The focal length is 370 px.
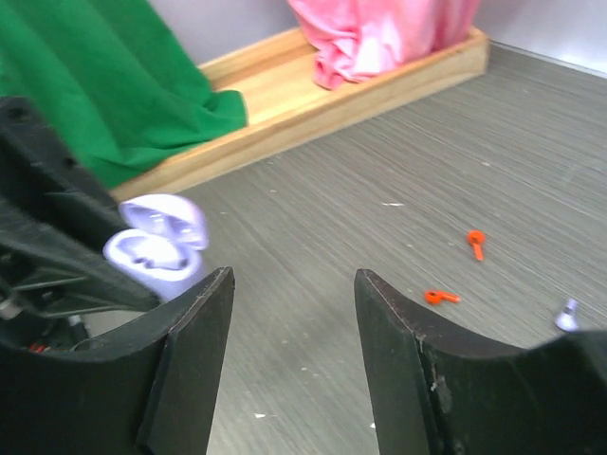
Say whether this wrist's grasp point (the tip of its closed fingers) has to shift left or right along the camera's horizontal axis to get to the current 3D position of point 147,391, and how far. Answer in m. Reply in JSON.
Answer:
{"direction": "left", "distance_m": 0.026}

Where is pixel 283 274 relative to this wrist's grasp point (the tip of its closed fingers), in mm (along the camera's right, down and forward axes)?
(-15, 30, 275)

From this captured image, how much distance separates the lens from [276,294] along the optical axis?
411mm

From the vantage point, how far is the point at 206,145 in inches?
20.16

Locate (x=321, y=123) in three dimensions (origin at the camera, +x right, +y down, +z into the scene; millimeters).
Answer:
(32, -153, 527)

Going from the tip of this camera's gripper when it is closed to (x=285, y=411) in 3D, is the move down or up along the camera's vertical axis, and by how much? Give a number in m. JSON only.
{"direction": "down", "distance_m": 0.147}

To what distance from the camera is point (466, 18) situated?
1.600 feet

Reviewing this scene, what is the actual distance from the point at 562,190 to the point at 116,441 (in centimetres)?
47.1

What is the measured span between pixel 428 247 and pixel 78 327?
42.1cm

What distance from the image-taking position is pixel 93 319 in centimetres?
45.3

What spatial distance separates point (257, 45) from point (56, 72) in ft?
1.12

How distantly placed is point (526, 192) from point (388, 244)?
16.3 cm

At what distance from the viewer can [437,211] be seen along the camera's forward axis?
42.3 centimetres

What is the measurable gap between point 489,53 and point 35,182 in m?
0.62

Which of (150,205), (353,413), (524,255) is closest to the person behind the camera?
(150,205)

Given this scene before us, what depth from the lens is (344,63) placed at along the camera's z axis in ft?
1.95

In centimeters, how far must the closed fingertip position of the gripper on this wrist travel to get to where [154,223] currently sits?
7.9

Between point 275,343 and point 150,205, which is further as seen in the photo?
point 275,343

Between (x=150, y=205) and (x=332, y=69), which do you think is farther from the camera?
(x=332, y=69)

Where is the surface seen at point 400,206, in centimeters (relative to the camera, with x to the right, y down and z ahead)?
(12.1, -3.0, 44.0)

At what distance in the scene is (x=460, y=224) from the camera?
1.333ft

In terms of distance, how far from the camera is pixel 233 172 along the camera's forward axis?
543mm

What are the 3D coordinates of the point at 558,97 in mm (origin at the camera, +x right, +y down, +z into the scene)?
(338, -175, 479)

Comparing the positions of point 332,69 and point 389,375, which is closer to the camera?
point 389,375

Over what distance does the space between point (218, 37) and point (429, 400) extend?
0.77 m

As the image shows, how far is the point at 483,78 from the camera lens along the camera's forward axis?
535 mm

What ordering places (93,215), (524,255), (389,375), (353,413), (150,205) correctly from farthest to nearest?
1. (524,255)
2. (353,413)
3. (93,215)
4. (150,205)
5. (389,375)
